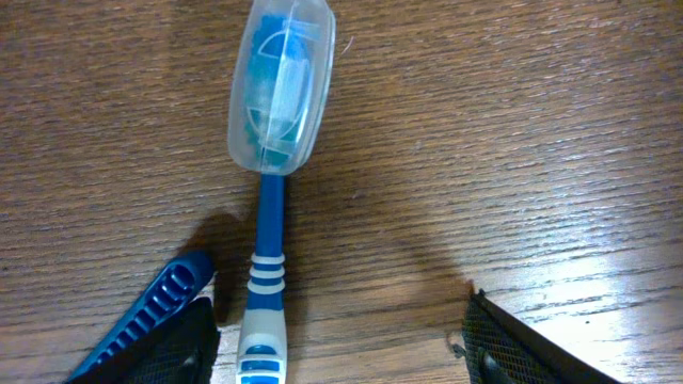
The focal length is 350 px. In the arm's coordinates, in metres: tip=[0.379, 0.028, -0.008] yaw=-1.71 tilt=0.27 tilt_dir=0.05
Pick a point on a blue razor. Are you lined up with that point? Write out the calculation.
Blue razor: pixel (144, 314)
Spot straight below the gripper: (339, 308)
Offset right in the picture ≈ -0.055 m
Offset up in the picture ≈ -0.003 m
Picture right, in the arm's axes = (cos(yaw), sin(yaw)) = (cos(-1.71), sin(-1.71)) = (-0.139, -0.990)
Picture up, in the arm's axes = (-sin(yaw), cos(yaw)) = (0.990, -0.139)
Move = offset right × picture right + offset up × picture up = -0.055 × (-0.139, -0.990) + (-0.003) × (0.990, -0.139) = (0.005, 0.055) m
Target = tip + move = (0.379, 0.028) + (0.005, 0.055) = (0.384, 0.083) m
Length of the move = √(0.005² + 0.055²) = 0.055 m
Lined up (within 0.02 m)? 0.055 ≥ 0.02, so no
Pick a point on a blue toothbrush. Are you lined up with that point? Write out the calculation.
Blue toothbrush: pixel (268, 245)
Spot straight below the gripper: (339, 308)
Offset right in the picture ≈ -0.017 m
Offset up in the picture ≈ 0.021 m
Picture right, in the arm's axes = (cos(yaw), sin(yaw)) = (cos(-1.71), sin(-1.71)) = (-0.139, -0.990)
Picture up, in the arm's axes = (-sin(yaw), cos(yaw)) = (0.990, -0.139)
Move = offset right × picture right + offset up × picture up = -0.017 × (-0.139, -0.990) + 0.021 × (0.990, -0.139) = (0.023, 0.014) m
Target = tip + move = (0.379, 0.028) + (0.023, 0.014) = (0.402, 0.042) m
Length of the move = √(0.023² + 0.014²) = 0.027 m
Lined up (within 0.02 m)? 0.027 ≥ 0.02, so no
